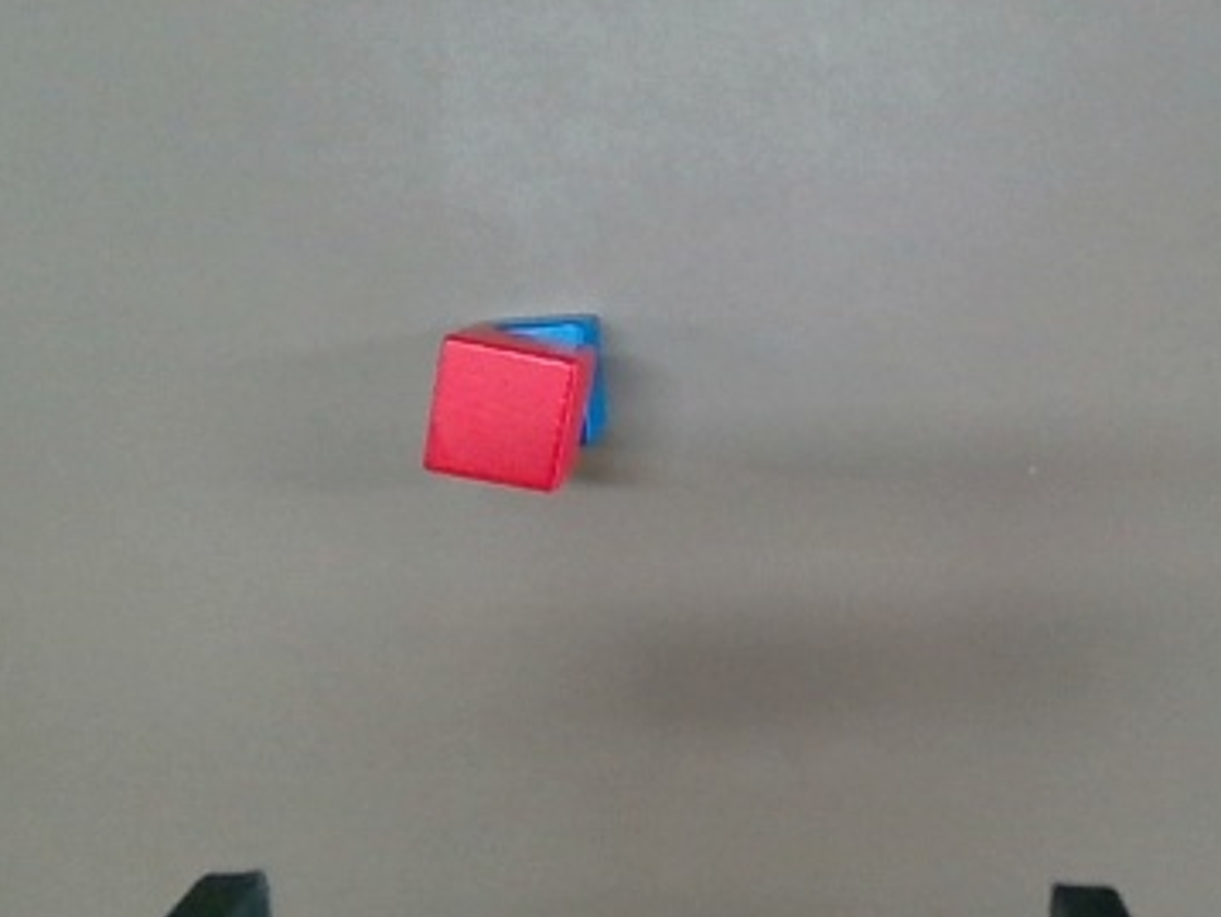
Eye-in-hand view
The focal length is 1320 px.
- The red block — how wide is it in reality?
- 5.3 cm
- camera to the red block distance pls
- 46.1 cm
